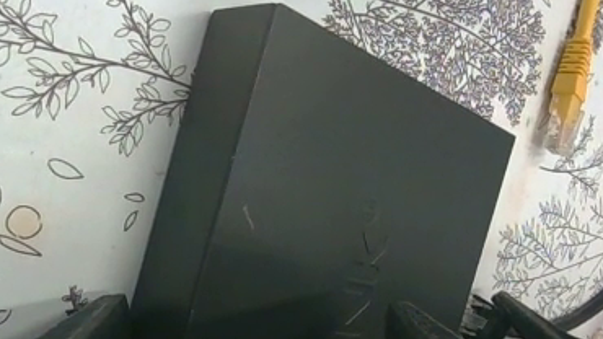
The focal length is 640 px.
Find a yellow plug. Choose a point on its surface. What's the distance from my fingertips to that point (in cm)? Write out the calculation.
Where the fingertips would meet: at (255, 314), depth ≈ 14.9 cm
Yellow plug: at (572, 69), depth ≈ 23.8 cm
Ahead = object depth - fingertip depth = 23.8 - 14.9 = 8.9 cm
Right of the fingertips ≈ 11.8 cm
Down from the fingertips ≈ -8.1 cm
Straight-line distance = sqrt(ahead^2 + right^2 + down^2) = sqrt(8.9^2 + 11.8^2 + (-8.1)^2) = 16.9 cm
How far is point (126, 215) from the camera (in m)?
0.149
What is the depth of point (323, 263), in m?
0.156
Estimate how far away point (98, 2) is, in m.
0.135
